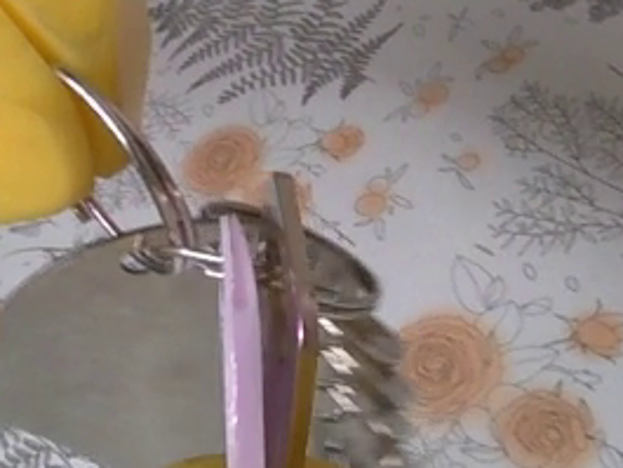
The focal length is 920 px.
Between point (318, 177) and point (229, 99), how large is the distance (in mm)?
75

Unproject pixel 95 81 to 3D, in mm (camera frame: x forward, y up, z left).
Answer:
(81, 14, 20)

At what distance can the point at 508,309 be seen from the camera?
0.330 metres

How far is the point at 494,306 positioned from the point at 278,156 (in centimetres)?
12.5

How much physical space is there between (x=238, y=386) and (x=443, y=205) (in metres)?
0.306

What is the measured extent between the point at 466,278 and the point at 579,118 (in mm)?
82

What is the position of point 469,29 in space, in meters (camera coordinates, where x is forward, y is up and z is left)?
(0.414, 0.092, -0.071)

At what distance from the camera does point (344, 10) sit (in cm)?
45.1

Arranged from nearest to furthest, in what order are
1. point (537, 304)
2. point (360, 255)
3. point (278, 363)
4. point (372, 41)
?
1. point (278, 363)
2. point (537, 304)
3. point (360, 255)
4. point (372, 41)

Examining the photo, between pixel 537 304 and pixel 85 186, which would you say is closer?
pixel 85 186

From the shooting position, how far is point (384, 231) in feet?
1.205

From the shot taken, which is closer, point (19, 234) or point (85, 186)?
point (85, 186)

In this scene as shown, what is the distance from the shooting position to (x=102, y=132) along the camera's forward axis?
8.3cm

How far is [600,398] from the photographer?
0.302 m

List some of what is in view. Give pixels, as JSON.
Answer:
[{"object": "keyring", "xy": [245, 412]}, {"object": "thin wire ring", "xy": [130, 149]}, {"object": "silvery toothed blade", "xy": [356, 377]}]

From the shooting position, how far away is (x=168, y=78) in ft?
1.531

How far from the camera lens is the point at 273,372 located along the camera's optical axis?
7.4 centimetres

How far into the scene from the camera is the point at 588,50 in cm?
38.5
